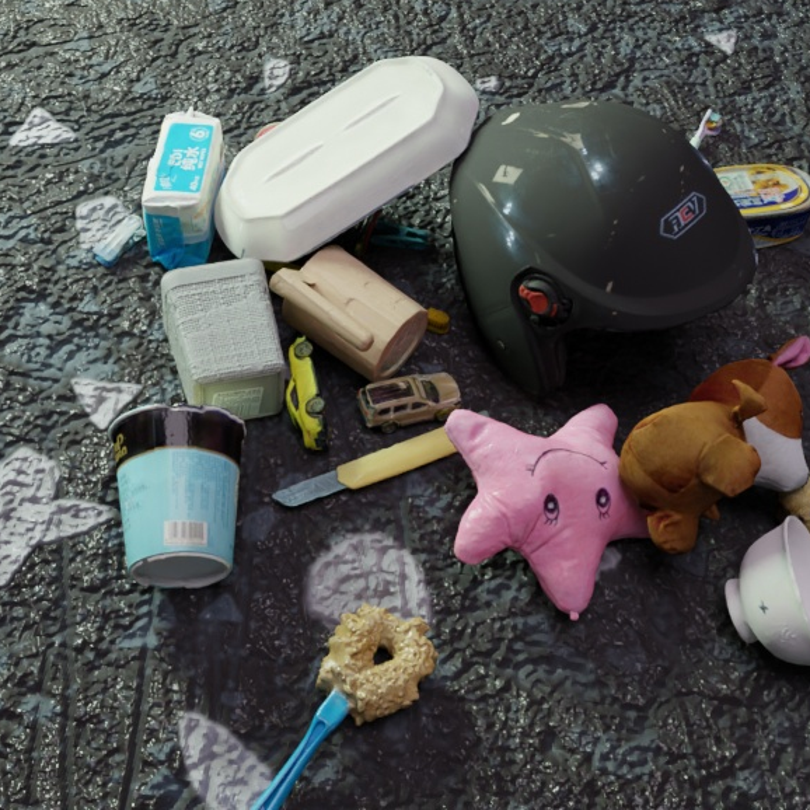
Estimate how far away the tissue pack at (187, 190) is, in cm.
121.2
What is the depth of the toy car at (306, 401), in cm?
109.9
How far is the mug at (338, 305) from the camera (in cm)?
111.5
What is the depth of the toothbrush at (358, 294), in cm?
119.4
